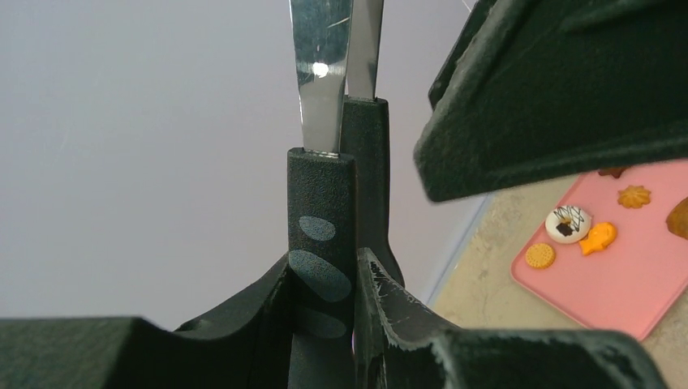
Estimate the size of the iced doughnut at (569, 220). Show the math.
Physical size: about 6.5 cm
Opposite edges: (568, 205), (568, 243)
Size in the image = 243 - 205 = 38 px
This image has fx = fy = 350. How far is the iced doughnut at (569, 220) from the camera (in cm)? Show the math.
Distance = focal length * physical size / size in the image = 350 * 6.5 / 38 = 59.9 cm
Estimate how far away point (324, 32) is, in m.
0.10
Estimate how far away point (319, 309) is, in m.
0.12
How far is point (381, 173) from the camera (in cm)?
12.8
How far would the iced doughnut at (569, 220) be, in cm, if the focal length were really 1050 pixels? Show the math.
Distance = focal length * physical size / size in the image = 1050 * 6.5 / 38 = 179.6 cm
